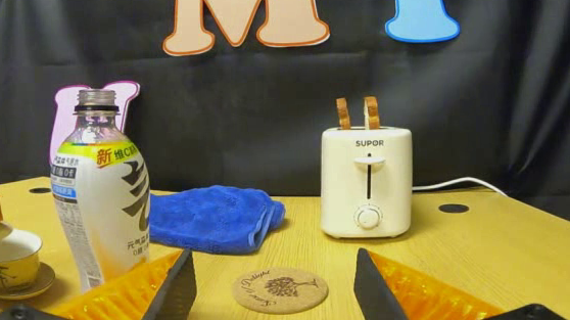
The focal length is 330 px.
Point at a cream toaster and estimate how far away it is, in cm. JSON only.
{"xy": [366, 180], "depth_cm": 42.1}
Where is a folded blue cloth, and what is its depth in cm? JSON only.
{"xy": [214, 218], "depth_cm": 46.0}
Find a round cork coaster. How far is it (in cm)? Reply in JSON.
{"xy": [280, 289], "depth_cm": 29.3}
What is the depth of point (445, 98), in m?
0.648
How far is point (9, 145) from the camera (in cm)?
78.3
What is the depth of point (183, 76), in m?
0.746
